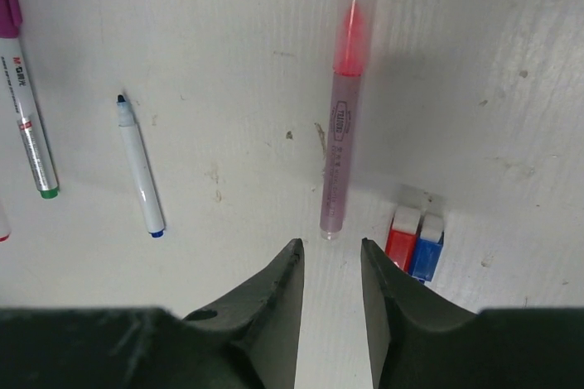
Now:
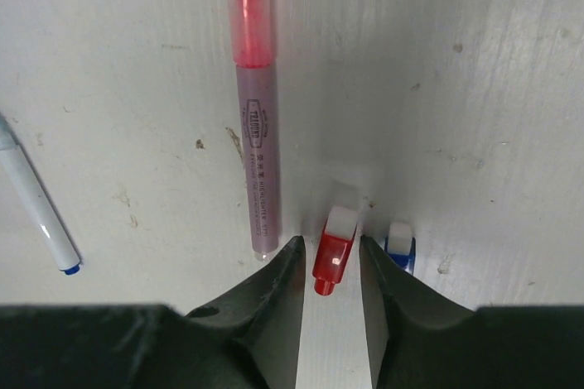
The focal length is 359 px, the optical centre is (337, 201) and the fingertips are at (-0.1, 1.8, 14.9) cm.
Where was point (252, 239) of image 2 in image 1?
[320, 219]
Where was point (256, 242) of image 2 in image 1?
[324, 222]
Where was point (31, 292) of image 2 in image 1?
[122, 249]
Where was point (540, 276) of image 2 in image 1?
[574, 277]
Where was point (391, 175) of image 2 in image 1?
[451, 175]
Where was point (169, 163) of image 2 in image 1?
[260, 149]
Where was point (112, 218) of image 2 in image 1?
[200, 192]
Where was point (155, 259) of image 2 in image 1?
[230, 231]
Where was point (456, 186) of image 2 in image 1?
[507, 190]
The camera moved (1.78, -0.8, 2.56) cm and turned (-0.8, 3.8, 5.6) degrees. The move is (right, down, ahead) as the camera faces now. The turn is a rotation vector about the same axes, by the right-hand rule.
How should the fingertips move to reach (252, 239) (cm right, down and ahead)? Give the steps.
In image 1: (320, 219)
Lens distortion: small
With the camera's turn undone = (320, 219) rotated by (0.8, -3.8, -5.6) degrees = (298, 217)
Disparity in x = 298 - 252 = 46 px
Pixels from centre = 298 - 337 = -39 px
Depth = (focal length × move right - pixels from centre × move ahead) / disparity = (359 × 1.78 - (-39) × 2.56) / 46 = (639.02 - (-99.84)) / 46 = 738.86 / 46 = 16.1 cm
Right of the camera = (x - centre x) × depth / focal length = (252 - 337) × 16.1 / 359 = -3.8 cm
Down from the camera = (y - centre y) × depth / focal length = (239 - 201) × 16.1 / 359 = 1.7 cm
From the fingertips = (right, down, depth) - fingertips = (-3.8, 1.7, 16.1) - (-0.1, 1.8, 14.9) = (-3.7, -0.1, 1.2) cm
Is that point where the fingertips would close? maybe
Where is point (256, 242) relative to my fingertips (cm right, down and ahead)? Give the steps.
In image 1: (324, 222)
Lens distortion: small
With the camera's turn undone = (324, 222) rotated by (0.8, -3.8, -5.6) degrees = (302, 219)
Disparity in x = 302 - 256 = 46 px
Pixels from centre = 302 - 337 = -35 px
Depth = (focal length × move right - pixels from centre × move ahead) / disparity = (359 × 1.78 - (-35) × 2.56) / 46 = (639.02 - (-89.6)) / 46 = 728.62 / 46 = 15.8 cm
Right of the camera = (x - centre x) × depth / focal length = (256 - 337) × 15.8 / 359 = -3.6 cm
Down from the camera = (y - centre y) × depth / focal length = (242 - 201) × 15.8 / 359 = 1.8 cm
From the fingertips = (right, down, depth) - fingertips = (-3.6, 1.8, 15.8) - (-0.1, 1.8, 14.9) = (-3.5, 0.0, 0.9) cm
Is that point where the fingertips would close? maybe
